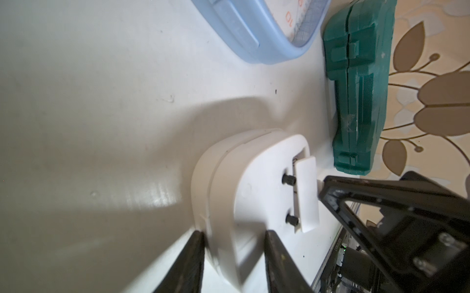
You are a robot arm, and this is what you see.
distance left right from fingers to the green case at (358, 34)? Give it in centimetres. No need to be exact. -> right: 14
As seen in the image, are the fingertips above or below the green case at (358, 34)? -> below
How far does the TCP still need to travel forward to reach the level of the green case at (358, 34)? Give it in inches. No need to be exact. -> 6
